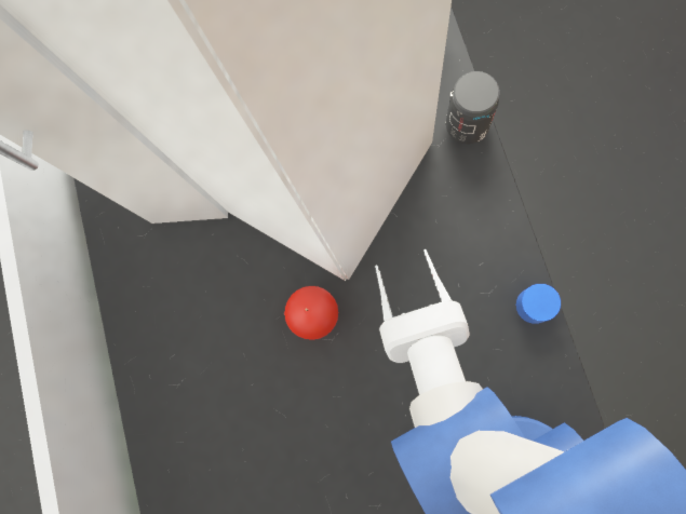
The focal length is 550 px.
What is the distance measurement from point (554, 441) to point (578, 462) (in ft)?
0.691

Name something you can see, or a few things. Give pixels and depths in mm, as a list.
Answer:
- cylinder (538, 303): 740 mm
- jar (472, 107): 738 mm

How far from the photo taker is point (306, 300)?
0.746 m

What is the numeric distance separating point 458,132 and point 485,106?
72 millimetres

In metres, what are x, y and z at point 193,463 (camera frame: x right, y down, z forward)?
(-0.213, 0.296, 0.784)

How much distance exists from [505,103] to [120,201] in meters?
1.392

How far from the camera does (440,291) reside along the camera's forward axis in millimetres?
668

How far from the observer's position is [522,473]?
430mm

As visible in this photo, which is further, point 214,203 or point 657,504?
point 214,203

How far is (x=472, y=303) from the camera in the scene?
78.8 centimetres

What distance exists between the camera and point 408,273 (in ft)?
2.646

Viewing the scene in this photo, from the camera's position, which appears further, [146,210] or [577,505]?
[146,210]

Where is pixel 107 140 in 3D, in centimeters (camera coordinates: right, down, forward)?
(-23.7, -11.7, 56.2)

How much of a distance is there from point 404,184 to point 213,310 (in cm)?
34.1

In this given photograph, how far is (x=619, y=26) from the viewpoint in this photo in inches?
70.92

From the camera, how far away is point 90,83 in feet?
1.522

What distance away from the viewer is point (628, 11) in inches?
71.20

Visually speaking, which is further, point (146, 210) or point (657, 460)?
point (146, 210)
